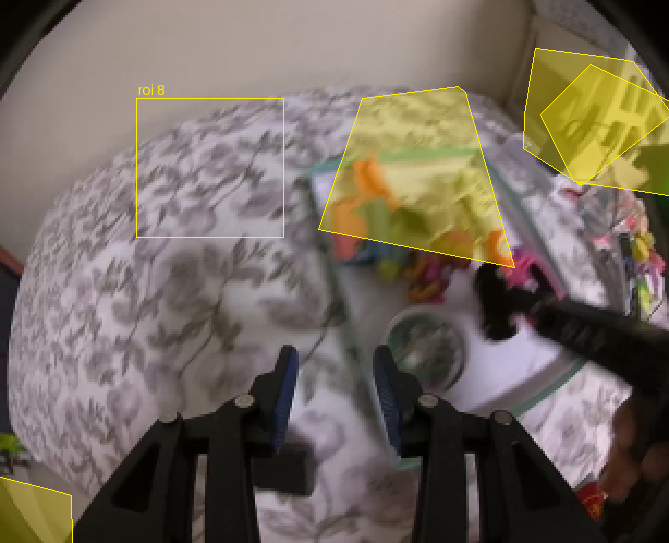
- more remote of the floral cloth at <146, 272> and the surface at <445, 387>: the floral cloth at <146, 272>
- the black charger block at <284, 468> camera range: 0.163 meters
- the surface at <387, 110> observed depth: 0.347 meters
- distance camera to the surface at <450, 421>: 0.065 meters
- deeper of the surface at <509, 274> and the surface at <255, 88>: the surface at <255, 88>
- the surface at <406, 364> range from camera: 0.173 meters
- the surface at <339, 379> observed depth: 0.202 meters
